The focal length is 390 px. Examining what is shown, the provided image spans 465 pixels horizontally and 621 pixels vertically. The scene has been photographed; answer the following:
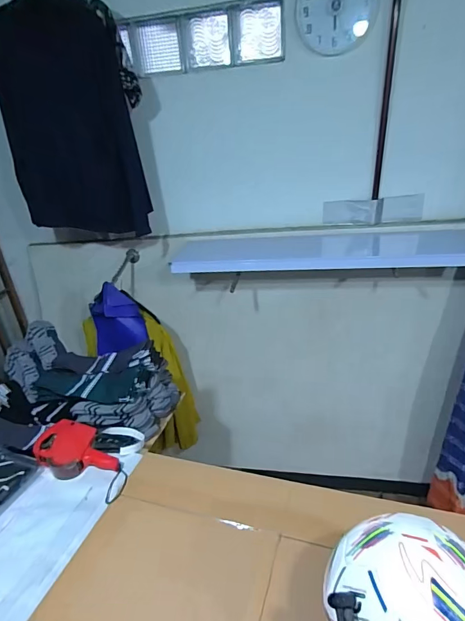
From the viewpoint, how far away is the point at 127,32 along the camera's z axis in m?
1.551

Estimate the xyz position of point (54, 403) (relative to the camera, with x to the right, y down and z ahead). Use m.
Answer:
(-0.567, 0.299, 1.214)

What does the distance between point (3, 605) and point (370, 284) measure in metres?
1.553

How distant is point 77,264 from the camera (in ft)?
6.469

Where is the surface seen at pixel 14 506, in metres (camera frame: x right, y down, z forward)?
(-0.464, 0.420, 0.794)

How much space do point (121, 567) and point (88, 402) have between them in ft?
1.805

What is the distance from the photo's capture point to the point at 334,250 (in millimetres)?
1708

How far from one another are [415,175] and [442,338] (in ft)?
2.163

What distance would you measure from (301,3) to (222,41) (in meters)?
0.297

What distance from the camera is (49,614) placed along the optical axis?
0.598m

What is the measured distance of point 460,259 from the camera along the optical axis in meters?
1.427

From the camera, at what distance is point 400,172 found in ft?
4.963

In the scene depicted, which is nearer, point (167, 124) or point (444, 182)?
point (444, 182)

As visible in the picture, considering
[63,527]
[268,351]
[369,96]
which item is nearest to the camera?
[63,527]

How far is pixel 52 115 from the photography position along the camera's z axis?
1.323 metres

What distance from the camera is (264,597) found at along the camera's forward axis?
58.6 cm

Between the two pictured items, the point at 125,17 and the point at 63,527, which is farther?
the point at 125,17

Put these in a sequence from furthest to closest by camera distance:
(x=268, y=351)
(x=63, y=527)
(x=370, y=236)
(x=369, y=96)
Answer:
(x=268, y=351), (x=370, y=236), (x=369, y=96), (x=63, y=527)

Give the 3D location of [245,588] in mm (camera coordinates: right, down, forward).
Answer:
(22, 456, 598)

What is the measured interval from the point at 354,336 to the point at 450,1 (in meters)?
1.174

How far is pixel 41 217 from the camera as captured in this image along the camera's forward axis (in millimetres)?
1483

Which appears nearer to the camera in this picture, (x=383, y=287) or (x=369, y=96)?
(x=369, y=96)

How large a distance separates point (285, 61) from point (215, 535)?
155.0cm
